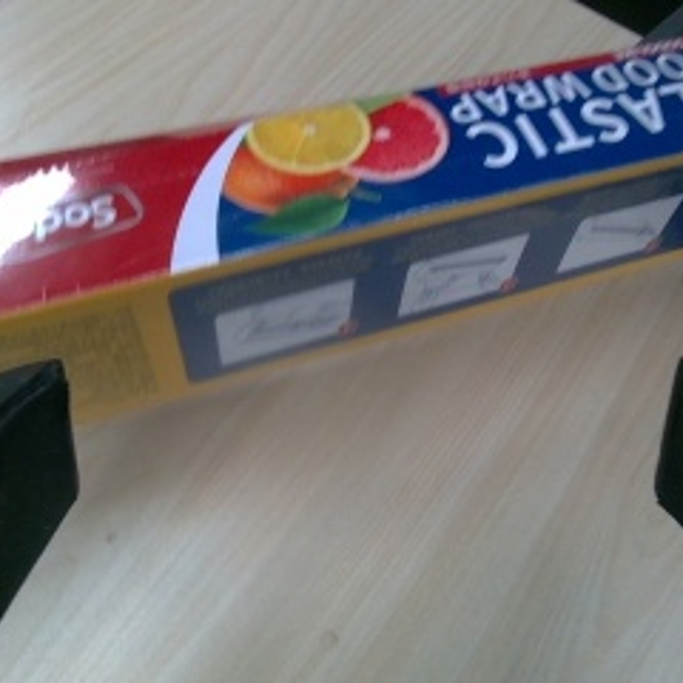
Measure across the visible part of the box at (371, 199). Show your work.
True size ≈ 6.6 cm
Endpoints: (354, 103), (395, 330)
Size in the image = √((395 - 354)² + (330 - 103)²) = 231 px
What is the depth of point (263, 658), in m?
0.21
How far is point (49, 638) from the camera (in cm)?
20.3
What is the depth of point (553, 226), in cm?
17.3
